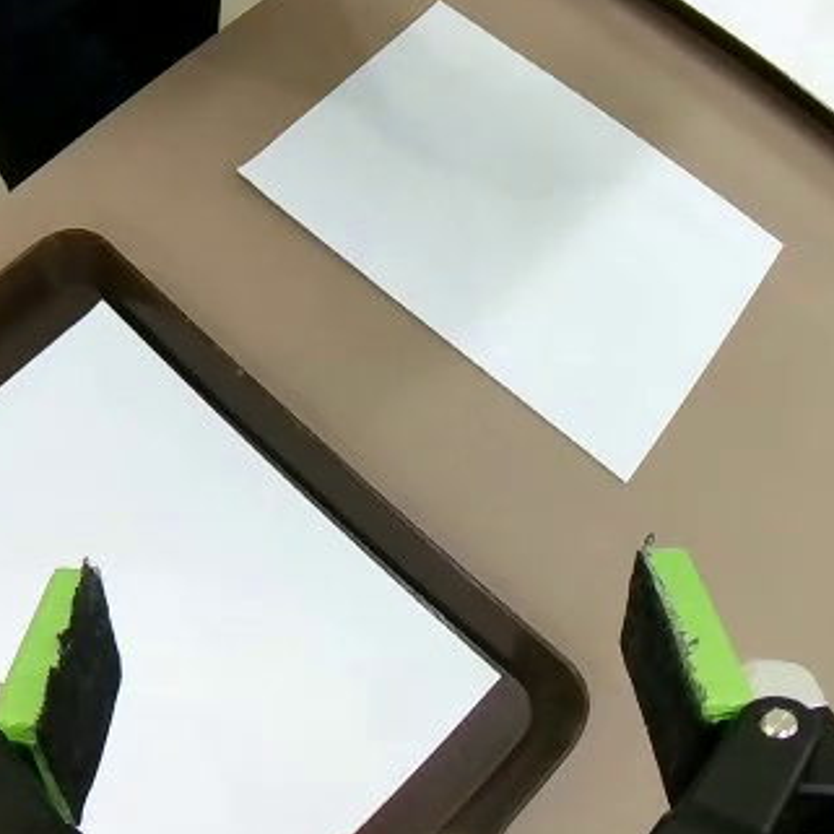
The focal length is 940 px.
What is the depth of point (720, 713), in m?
0.094
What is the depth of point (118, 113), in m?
0.588
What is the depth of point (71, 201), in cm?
55.6
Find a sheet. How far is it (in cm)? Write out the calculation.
Position in the image: (585, 271)
Edge pixels: (344, 85), (706, 364)
Span in the image = sqrt((706 - 344)^2 + (364 - 85)^2) = 457 px
Actual span: about 29.2 cm
Depth = focal length * actual span / span in the image = 940 * 29.2 / 457 = 60.1 cm
